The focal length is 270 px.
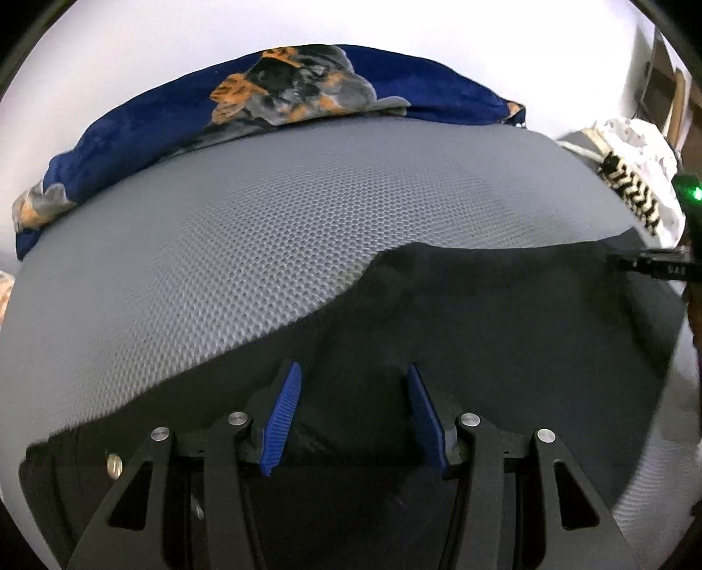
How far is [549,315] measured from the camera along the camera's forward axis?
0.505ft

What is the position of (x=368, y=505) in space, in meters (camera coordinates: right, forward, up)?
(0.007, 0.093, -0.092)

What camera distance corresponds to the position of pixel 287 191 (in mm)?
232

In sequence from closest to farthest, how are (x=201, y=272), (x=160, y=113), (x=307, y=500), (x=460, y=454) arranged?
(x=460, y=454)
(x=307, y=500)
(x=201, y=272)
(x=160, y=113)

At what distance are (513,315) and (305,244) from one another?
0.15 meters

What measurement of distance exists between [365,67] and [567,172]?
0.41m

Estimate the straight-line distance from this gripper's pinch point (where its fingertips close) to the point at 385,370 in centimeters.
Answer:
1.7

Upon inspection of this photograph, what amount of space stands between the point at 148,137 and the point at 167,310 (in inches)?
9.90

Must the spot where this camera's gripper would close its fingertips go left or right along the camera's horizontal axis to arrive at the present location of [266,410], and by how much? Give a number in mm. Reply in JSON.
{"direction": "left", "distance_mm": 28}

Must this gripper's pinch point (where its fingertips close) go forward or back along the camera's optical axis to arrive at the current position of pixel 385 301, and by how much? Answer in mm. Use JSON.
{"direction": "forward", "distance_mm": 25}

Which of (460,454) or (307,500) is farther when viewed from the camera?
(307,500)

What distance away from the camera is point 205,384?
0.12 meters

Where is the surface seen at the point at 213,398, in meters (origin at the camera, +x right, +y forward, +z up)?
(-0.071, 0.118, -0.052)

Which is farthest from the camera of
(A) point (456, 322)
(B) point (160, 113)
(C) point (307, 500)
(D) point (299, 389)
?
(B) point (160, 113)

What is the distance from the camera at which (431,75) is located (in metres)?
0.31

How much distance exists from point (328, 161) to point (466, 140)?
0.761 ft

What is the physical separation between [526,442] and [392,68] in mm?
441

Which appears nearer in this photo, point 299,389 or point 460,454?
point 460,454

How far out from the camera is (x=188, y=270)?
0.588ft

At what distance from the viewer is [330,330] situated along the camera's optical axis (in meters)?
0.15

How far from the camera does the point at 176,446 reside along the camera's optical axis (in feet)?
0.20

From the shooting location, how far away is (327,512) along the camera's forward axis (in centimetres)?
9.0

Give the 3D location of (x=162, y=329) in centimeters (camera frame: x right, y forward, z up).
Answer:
(-13.1, 15.3, -2.2)

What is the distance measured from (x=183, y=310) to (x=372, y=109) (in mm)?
357

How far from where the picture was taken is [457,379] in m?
0.13

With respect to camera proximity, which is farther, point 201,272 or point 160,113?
point 160,113

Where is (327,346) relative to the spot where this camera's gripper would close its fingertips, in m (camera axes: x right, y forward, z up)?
(-0.013, 0.009, 0.009)
